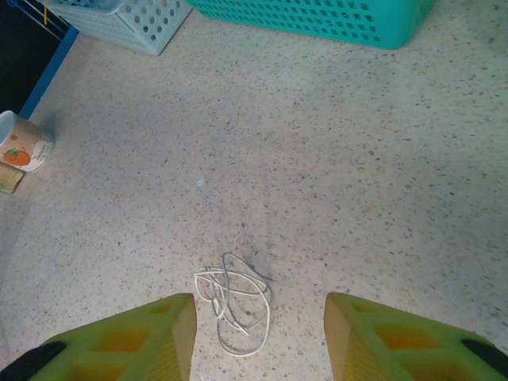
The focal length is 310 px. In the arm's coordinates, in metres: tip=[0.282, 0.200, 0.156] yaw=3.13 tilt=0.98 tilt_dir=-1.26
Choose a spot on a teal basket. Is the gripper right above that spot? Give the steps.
Teal basket: at (385, 24)
Going straight down, the gripper lands at: (350, 327)
Offset right in the image ≈ 0.065 m
Offset up in the image ≈ 0.210 m
Image right, in the arm's axes = (cos(yaw), sin(yaw)) = (cos(3.13), sin(3.13)) = (-1.000, 0.012)
Image up, in the arm's axes = (-sin(yaw), cos(yaw)) = (-0.012, -1.000)
Move = offset right * image right + offset up * image up = 0.065 * (-1.000, 0.012) + 0.210 * (-0.012, -1.000) = (-0.068, -0.209) m
Target = tip + move = (0.282, 0.200) + (-0.068, -0.209) = (0.214, -0.009) m
Length of the move = sqrt((-0.068)^2 + (-0.209)^2) = 0.220 m
Lined up (within 0.02 m)? 0.220 >= 0.02, so no
